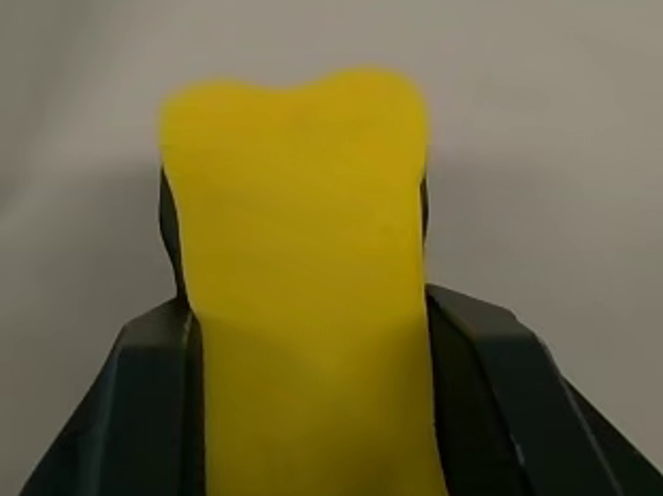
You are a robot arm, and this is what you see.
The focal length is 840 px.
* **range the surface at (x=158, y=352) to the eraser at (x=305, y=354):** 16 mm
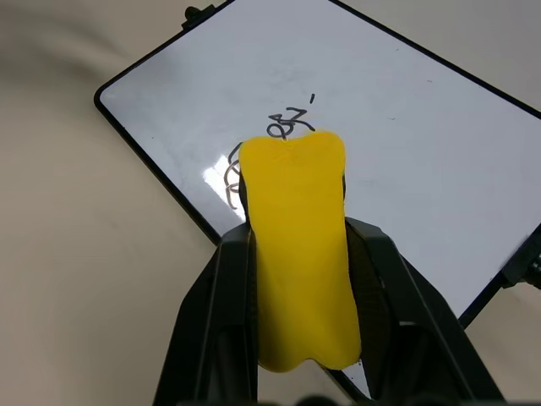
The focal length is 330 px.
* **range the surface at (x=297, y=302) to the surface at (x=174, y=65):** 211 mm
